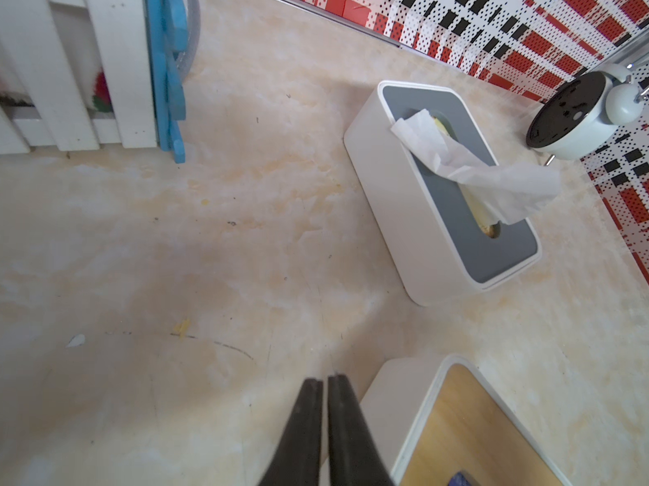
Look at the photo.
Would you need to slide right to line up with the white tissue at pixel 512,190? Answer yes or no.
Yes
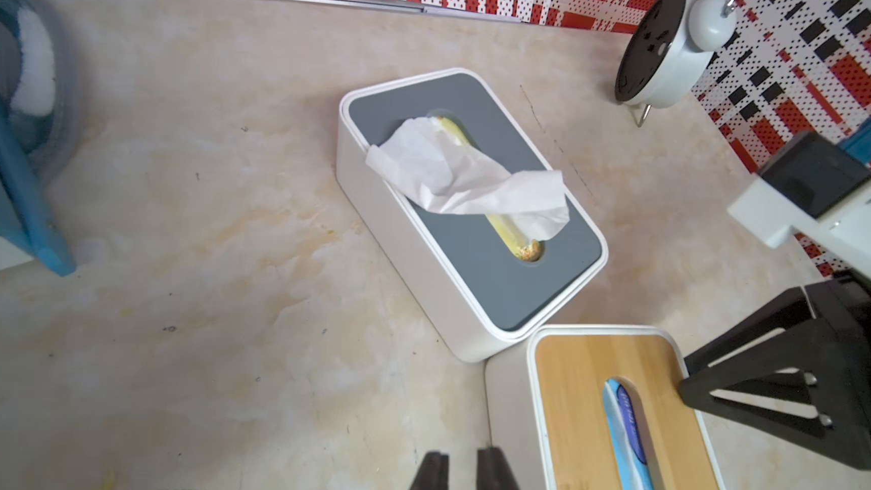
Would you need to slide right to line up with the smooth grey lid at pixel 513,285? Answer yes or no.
Yes
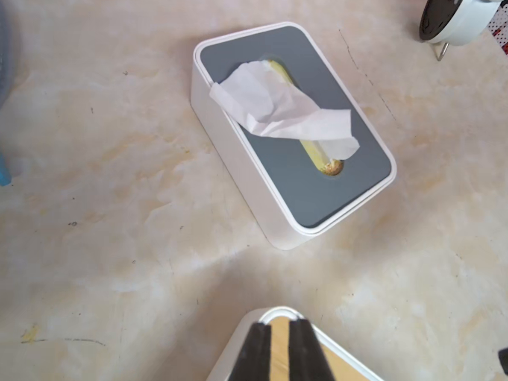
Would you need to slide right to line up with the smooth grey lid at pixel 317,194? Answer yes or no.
Yes
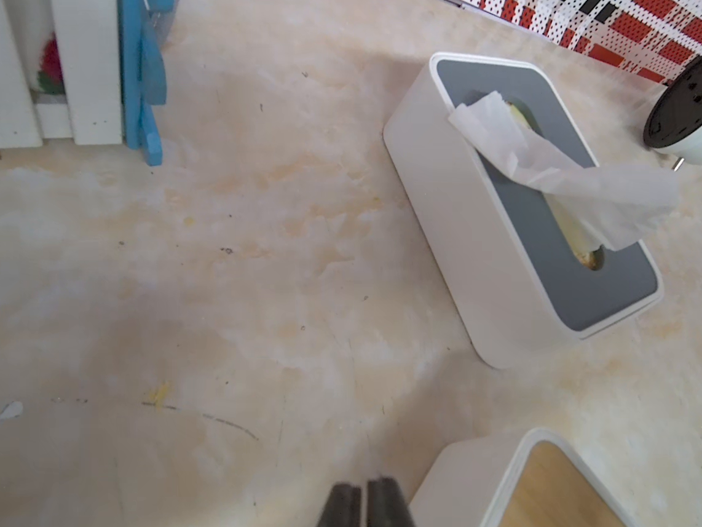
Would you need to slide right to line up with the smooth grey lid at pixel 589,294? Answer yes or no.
Yes
